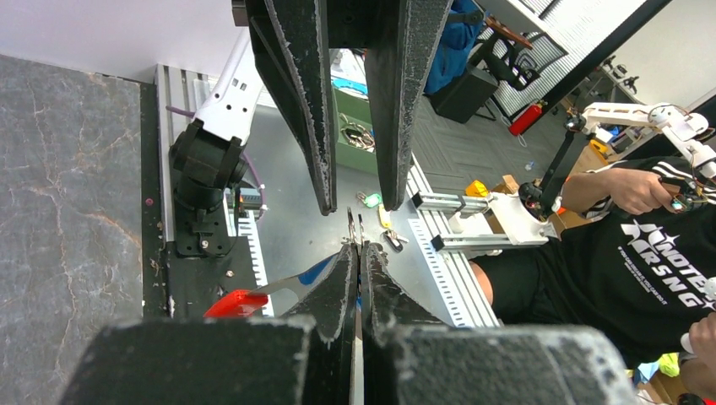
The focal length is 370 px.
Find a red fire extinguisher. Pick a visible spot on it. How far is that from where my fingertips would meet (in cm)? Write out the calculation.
Where the fingertips would meet: pixel (359, 249), depth ≈ 14.9 cm
Red fire extinguisher: pixel (533, 111), depth ≈ 376.5 cm
Forward = object depth - fingertip depth = 376.5 - 14.9 = 361.6 cm
Right of the fingertips ≈ 175.8 cm
Down from the fingertips ≈ -96.9 cm
Total distance = √(forward² + right² + down²) = √(361.6² + 175.8² + (-96.9)²) = 413.6 cm
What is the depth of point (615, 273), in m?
0.82
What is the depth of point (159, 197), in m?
0.52
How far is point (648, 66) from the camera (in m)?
3.93
